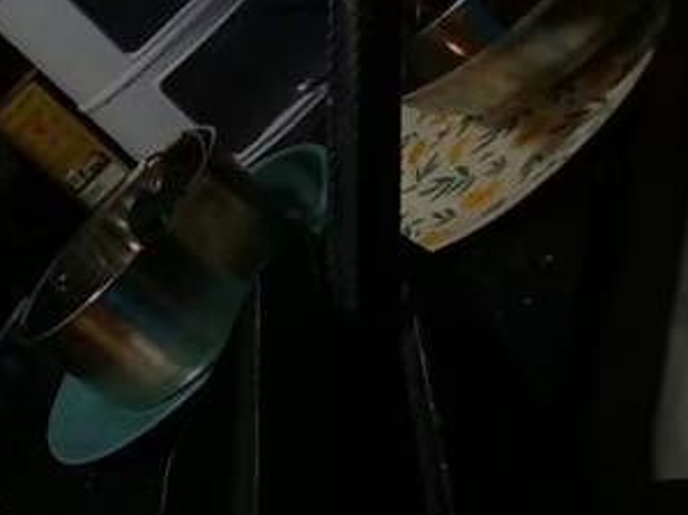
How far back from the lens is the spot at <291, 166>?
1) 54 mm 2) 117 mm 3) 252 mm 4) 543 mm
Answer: 4
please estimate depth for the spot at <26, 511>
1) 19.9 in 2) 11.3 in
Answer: 1
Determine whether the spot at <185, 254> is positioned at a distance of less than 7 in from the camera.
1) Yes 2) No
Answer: 2
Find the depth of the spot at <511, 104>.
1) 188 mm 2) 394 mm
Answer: 2
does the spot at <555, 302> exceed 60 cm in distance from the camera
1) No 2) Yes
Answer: 1
